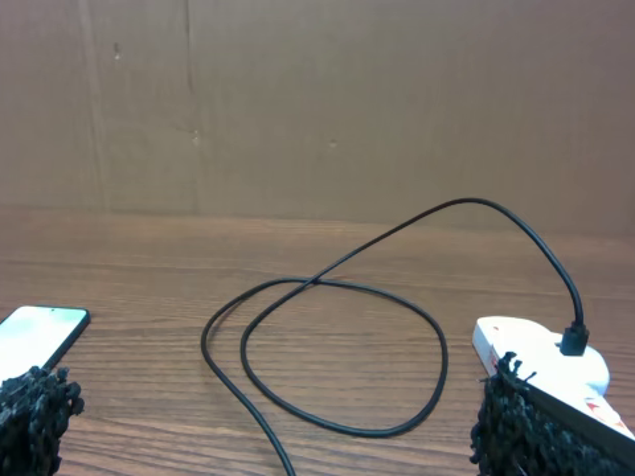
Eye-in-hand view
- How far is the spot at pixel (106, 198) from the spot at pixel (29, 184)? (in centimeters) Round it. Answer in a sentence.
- Taking depth into account, the spot at pixel (106, 198) and the spot at pixel (29, 184) are 12cm apart.
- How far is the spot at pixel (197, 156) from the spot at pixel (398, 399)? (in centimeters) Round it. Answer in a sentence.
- Taking depth into account, the spot at pixel (197, 156) and the spot at pixel (398, 399) are 43cm apart.
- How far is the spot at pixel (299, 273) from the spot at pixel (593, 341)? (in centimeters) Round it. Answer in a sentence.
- Taking depth into account, the spot at pixel (299, 273) and the spot at pixel (593, 341) are 29cm apart.
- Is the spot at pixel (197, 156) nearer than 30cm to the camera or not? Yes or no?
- no
